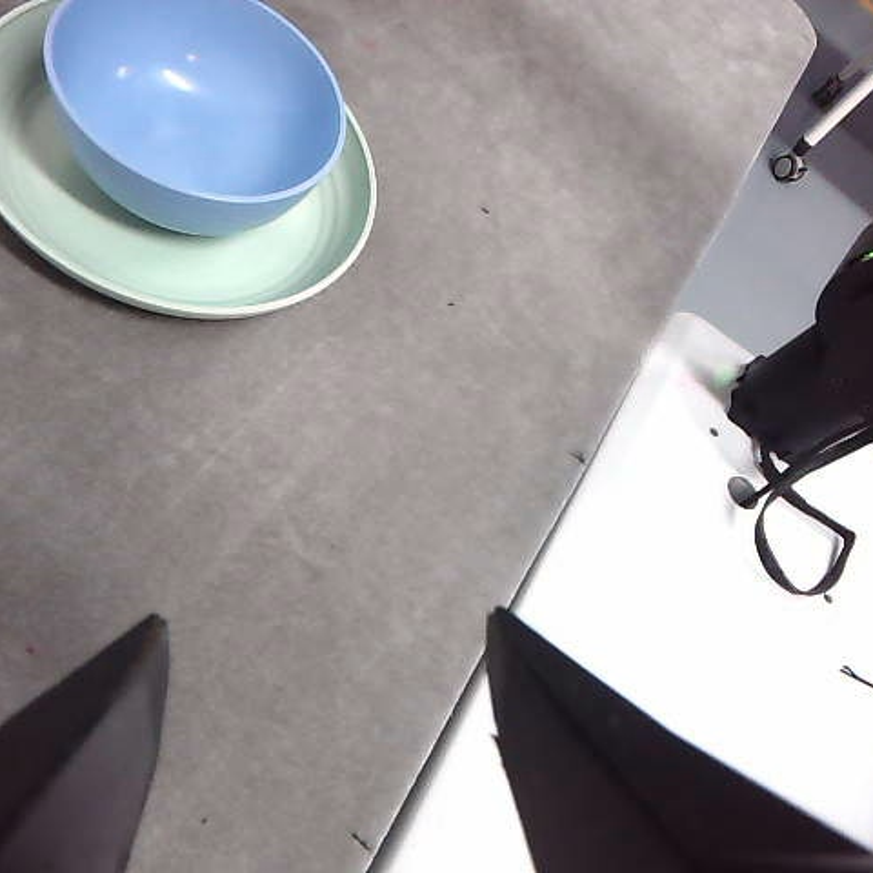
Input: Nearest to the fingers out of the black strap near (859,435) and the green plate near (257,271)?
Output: green plate
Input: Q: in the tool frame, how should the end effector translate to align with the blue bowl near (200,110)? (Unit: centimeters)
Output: left: 6.8, then up: 8.0
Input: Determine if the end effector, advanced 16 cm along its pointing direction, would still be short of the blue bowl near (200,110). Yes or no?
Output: yes
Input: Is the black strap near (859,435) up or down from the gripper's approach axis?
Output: down
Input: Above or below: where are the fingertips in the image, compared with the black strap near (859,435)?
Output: below
